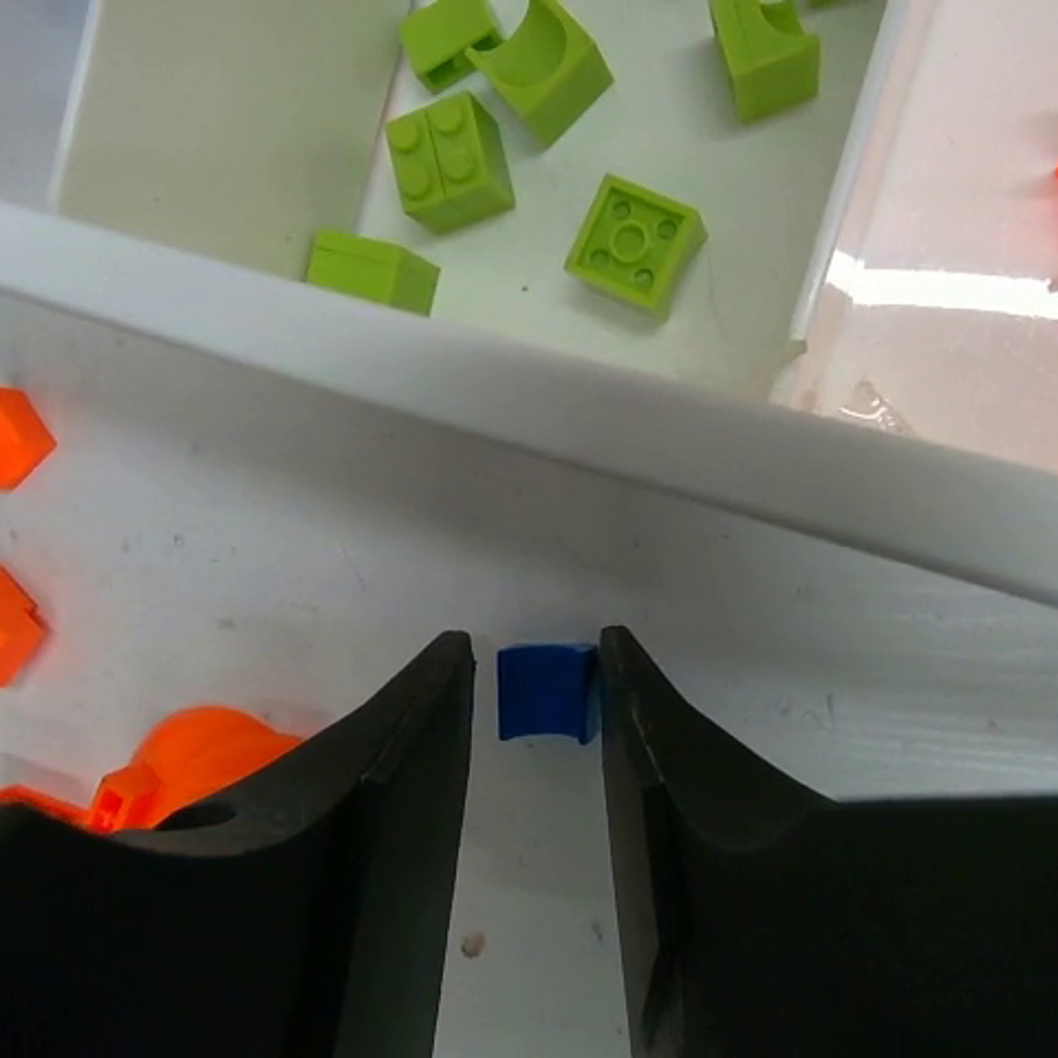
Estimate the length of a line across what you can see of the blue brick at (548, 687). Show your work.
Actual size: about 1.6 cm
Edge pixels: (548, 644), (548, 737)
Size in pixels = 737 - 644 = 93 px
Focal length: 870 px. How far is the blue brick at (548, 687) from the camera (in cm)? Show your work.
Depth = focal length * actual size / size in pixels = 870 * 1.6 / 93 = 15.0 cm
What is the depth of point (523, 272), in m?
0.150
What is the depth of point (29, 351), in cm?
18.7
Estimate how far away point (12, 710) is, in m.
0.190
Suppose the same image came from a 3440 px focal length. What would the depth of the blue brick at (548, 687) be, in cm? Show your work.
Depth = focal length * actual size / size in pixels = 3440 * 1.6 / 93 = 59.2 cm
